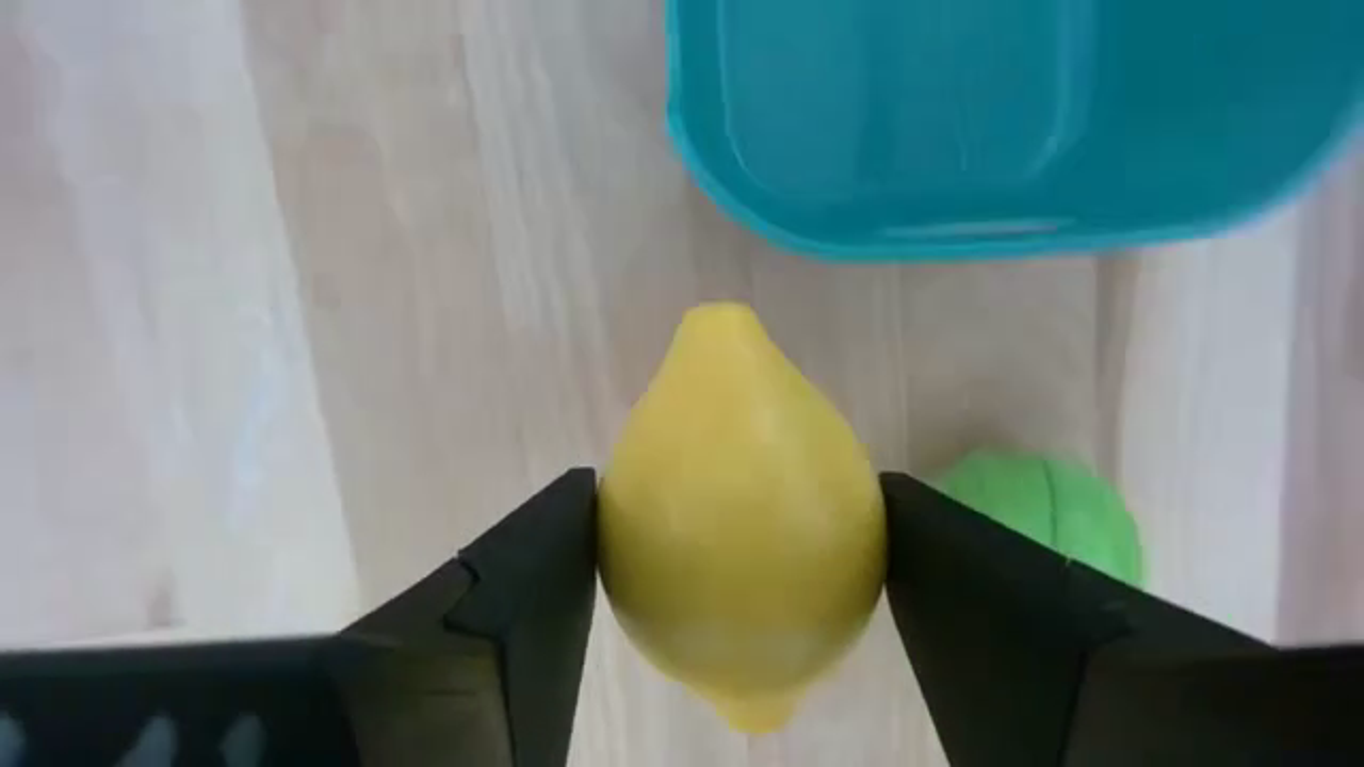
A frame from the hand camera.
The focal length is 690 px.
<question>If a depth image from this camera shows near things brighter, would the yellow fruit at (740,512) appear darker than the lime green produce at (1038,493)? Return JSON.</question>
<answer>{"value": "no"}</answer>
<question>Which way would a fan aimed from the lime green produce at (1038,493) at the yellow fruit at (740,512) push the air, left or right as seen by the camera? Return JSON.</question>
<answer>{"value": "left"}</answer>
